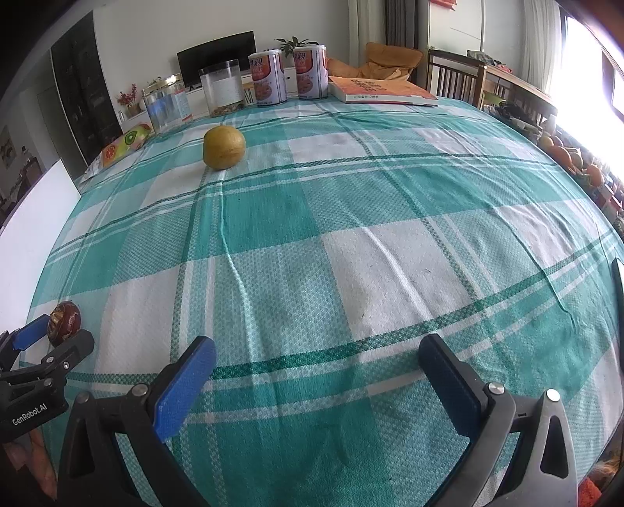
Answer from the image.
What distance separates the point at column 394, row 285 from the point at column 319, row 468? In inches, please. Number only.

4.1

camera to the point at column 213, row 145 distance pls
In inches, please. Number only.

8.0

How far is the point at column 299, row 143 from me, looking through this camera? In inches, please. Number only.

10.0

